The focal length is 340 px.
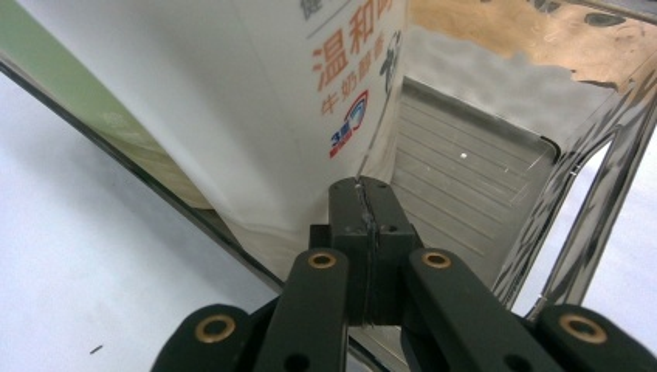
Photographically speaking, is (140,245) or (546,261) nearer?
(546,261)

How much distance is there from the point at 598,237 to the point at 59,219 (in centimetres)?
24.9

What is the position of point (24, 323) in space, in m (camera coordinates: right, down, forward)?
(-0.151, 0.069, 0.167)

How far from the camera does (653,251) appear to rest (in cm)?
15.5

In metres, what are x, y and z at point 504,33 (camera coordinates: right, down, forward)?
(0.083, -0.071, 0.157)

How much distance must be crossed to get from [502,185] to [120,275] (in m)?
0.20

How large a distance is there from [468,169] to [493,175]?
0.01m

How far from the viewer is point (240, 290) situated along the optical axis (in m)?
0.16

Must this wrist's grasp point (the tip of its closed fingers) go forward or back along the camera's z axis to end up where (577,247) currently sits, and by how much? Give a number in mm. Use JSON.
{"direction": "back", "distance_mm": 17}

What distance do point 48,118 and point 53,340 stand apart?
0.15 metres

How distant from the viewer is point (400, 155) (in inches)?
7.50

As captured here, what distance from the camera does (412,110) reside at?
0.667 ft

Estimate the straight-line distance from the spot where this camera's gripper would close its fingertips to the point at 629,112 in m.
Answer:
0.10

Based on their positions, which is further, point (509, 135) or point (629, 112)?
point (509, 135)

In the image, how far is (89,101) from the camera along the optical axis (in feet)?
0.34

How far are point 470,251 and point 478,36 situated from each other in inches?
4.18

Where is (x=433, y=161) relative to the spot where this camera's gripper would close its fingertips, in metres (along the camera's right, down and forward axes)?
(0.049, -0.020, 0.074)

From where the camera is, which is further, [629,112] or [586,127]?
[586,127]

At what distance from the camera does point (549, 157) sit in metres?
0.18

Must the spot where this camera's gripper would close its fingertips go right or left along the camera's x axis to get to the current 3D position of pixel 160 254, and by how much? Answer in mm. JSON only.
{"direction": "left", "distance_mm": 97}

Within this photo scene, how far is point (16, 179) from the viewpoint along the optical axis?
0.21m

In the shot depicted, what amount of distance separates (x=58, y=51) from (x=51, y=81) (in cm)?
1.9

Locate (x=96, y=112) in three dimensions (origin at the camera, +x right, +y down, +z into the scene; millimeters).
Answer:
(-76, -24, 109)

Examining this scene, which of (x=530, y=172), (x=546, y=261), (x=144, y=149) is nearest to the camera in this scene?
(x=144, y=149)

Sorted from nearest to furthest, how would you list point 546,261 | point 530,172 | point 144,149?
point 144,149 → point 546,261 → point 530,172

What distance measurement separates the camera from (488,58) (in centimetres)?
17.1

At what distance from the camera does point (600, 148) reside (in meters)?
0.13
